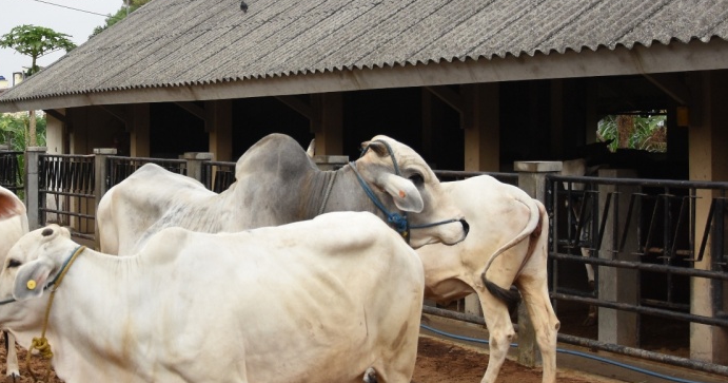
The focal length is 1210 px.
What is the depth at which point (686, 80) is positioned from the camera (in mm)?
9582

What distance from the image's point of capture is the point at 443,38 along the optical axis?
10.7 meters

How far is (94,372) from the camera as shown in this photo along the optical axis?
470cm

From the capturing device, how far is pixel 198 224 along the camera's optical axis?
24.0 ft

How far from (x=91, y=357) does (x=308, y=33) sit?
28.8 feet

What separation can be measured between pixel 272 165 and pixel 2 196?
199cm

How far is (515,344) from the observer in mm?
9286

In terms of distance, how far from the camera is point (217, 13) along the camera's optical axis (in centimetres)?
1691

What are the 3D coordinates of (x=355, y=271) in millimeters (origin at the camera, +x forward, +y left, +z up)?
(4949, 38, -323)

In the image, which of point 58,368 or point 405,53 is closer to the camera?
point 58,368

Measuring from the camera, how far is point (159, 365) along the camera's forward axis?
14.8 ft

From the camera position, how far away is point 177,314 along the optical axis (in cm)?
454

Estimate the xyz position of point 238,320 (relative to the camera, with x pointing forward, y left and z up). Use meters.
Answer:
(4.57, 0.47, -0.48)

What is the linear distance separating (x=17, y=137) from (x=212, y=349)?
104 feet

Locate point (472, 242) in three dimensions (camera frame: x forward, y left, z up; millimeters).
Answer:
(8122, -695, -329)

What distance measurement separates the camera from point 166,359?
4492 millimetres

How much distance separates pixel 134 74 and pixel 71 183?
5.38 feet

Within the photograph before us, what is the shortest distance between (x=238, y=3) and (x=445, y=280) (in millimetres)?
9387

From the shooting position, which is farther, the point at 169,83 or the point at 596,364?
the point at 169,83

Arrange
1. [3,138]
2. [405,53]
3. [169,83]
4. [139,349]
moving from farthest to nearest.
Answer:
[3,138]
[169,83]
[405,53]
[139,349]

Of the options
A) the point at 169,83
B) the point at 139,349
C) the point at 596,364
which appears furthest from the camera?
the point at 169,83

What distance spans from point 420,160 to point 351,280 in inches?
103
